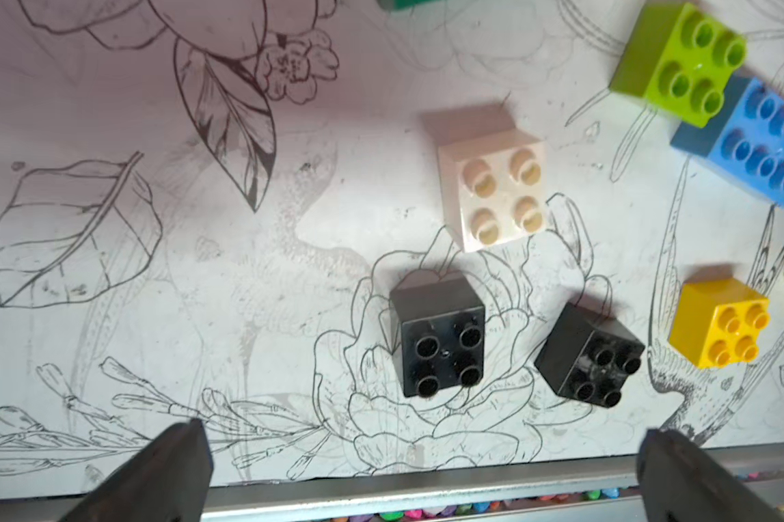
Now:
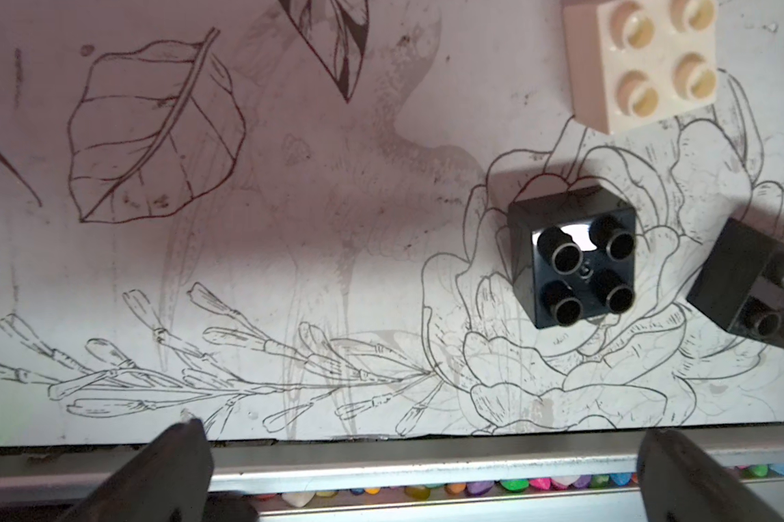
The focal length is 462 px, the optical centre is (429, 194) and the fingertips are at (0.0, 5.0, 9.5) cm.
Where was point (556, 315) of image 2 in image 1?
[419, 388]
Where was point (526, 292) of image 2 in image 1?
[399, 365]
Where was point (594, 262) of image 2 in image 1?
[450, 347]
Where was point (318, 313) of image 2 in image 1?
[221, 381]
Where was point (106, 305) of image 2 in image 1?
[19, 378]
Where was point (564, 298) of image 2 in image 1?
[426, 376]
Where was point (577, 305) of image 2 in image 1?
[435, 381]
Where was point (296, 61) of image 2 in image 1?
[211, 179]
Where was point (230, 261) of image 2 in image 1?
[141, 338]
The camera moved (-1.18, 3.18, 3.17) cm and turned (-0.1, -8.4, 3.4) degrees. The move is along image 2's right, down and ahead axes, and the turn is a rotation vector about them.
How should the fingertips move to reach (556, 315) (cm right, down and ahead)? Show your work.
Same point in image 1: (419, 388)
Lens distortion: small, but non-square pixels can throw off triangulation
Estimated depth ~ 13.5 cm
Right of the camera ~ 3.7 cm
Down from the camera ~ 3.3 cm
Offset = (right, down, depth) - fingertips = (3.7, 3.3, 13.5) - (0.0, 5.0, 9.5) = (3.7, -1.7, 4.0) cm
Between the fingers? no
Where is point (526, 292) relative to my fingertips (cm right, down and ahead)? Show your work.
Same point in image 1: (399, 365)
Lens distortion: small, but non-square pixels can throw off triangulation
Estimated depth ~ 14.1 cm
Right of the camera ~ 3.0 cm
Down from the camera ~ 2.8 cm
Offset = (right, down, depth) - fingertips = (3.0, 2.8, 14.1) - (0.0, 5.0, 9.5) = (3.0, -2.2, 4.6) cm
Between the fingers? no
